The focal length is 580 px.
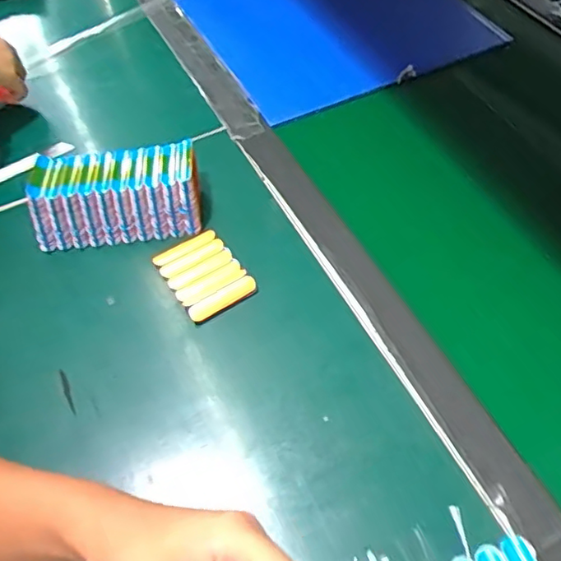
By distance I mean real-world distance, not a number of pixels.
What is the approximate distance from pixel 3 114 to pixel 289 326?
0.43 metres

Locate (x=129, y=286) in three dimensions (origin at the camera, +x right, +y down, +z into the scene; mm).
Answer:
(-137, 6, 531)

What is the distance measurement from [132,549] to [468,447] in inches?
9.86

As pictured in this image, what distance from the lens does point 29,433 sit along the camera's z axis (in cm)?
45.4

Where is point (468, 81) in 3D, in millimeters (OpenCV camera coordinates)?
(278, -294, 865)

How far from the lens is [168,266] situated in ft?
1.76

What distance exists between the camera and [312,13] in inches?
34.57

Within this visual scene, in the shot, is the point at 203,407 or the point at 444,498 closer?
the point at 444,498

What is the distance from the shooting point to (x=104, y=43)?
72.9 cm

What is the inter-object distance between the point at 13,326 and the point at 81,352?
7.1 centimetres

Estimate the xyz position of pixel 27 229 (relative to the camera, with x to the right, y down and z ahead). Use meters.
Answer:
(-0.248, -0.050, 0.573)

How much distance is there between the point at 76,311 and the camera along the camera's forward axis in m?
0.52

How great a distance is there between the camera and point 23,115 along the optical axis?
0.67m

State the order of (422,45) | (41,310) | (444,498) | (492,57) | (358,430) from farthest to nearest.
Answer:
(422,45) > (492,57) > (41,310) > (358,430) > (444,498)

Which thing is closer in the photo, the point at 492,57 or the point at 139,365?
the point at 139,365

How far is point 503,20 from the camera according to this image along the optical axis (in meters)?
1.03

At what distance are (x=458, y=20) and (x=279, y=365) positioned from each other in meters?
0.81

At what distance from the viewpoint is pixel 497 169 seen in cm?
94.9

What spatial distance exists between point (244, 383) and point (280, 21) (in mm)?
613

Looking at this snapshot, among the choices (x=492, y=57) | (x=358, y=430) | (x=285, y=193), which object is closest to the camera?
(x=358, y=430)

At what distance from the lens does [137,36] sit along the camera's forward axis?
738mm

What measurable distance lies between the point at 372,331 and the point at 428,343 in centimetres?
4.7
